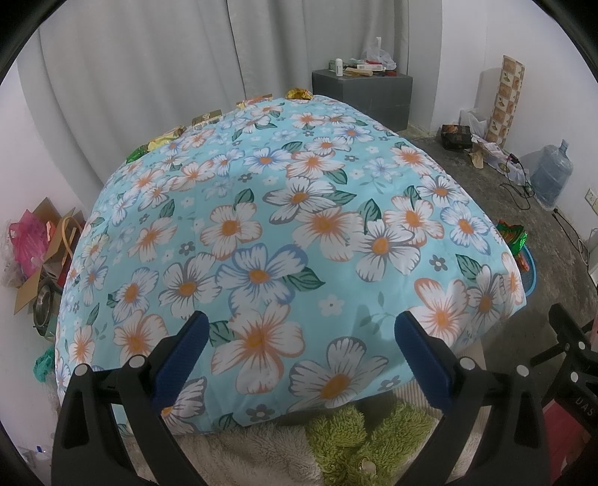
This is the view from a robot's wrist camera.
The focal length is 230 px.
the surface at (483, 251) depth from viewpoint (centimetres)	16.5
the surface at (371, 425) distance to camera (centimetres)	14.8
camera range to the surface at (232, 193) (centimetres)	25.2
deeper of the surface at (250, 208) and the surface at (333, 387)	surface at (250, 208)
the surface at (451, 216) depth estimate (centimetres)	20.2
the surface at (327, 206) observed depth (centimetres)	22.5
